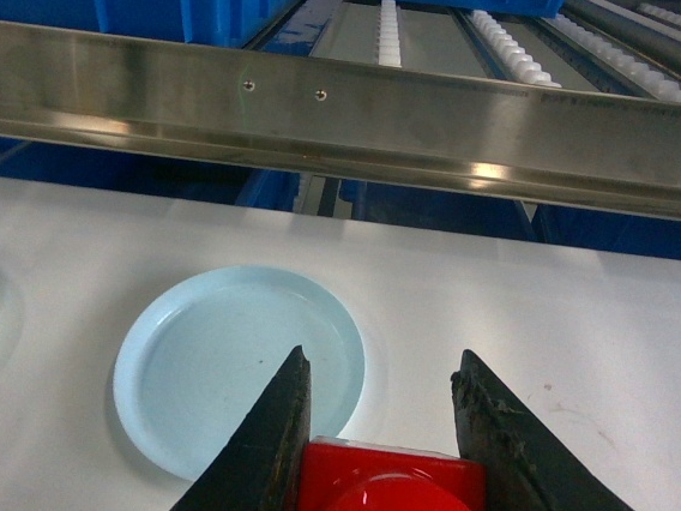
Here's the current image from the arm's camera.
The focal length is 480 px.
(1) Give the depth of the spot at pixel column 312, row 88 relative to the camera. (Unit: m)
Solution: It's 0.371 meters away.
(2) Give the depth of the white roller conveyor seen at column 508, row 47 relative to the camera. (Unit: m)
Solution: It's 0.596 meters away.
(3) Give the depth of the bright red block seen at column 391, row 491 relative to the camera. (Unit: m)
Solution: It's 0.070 meters away.
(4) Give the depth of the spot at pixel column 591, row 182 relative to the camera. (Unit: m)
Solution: It's 0.415 meters away.
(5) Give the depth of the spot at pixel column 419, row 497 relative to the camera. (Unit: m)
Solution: It's 0.069 meters away.
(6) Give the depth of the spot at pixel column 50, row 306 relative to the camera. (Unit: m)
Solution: It's 0.397 meters away.
